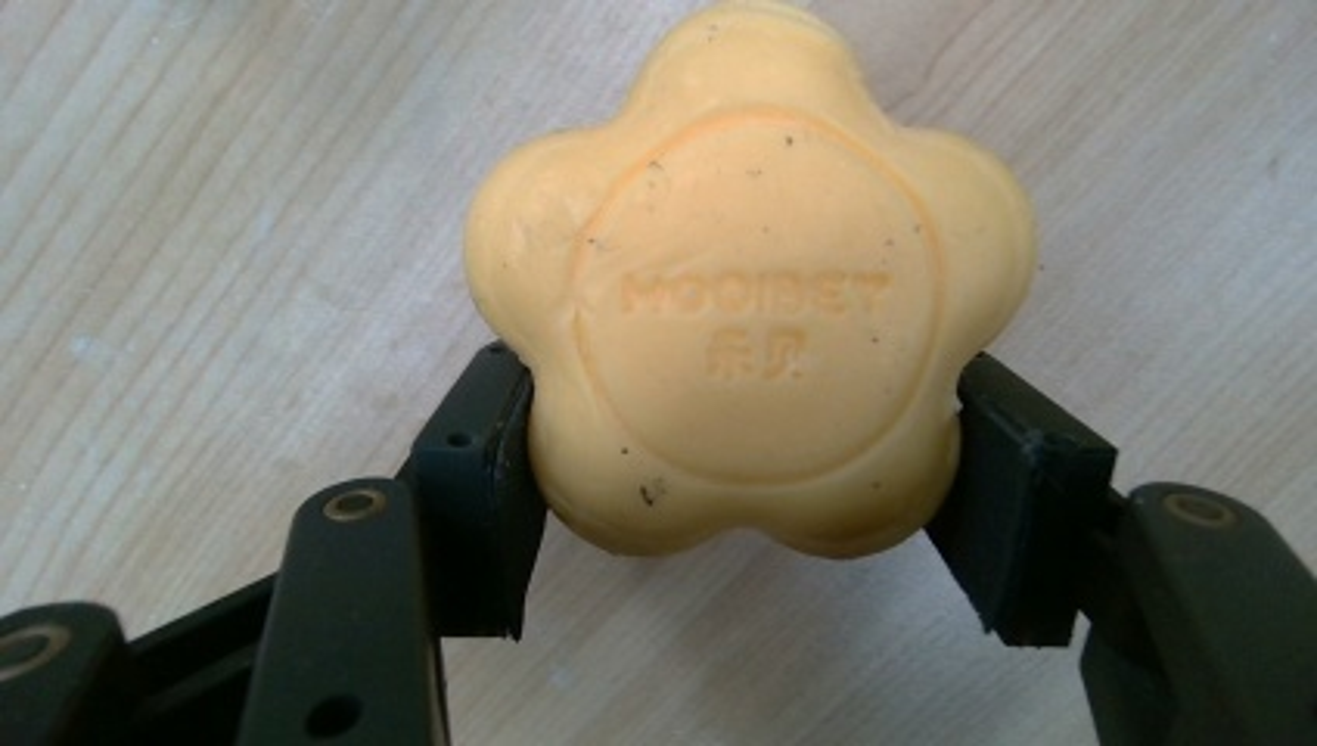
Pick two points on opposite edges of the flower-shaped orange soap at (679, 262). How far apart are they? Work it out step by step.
Physical span ≈ 5.6 cm
Edges: (528, 143), (951, 475)
Apparent span = √((951 − 528)² + (475 − 143)²) = 538 px
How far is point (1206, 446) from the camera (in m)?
0.12
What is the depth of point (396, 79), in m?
0.12
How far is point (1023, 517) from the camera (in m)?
0.07
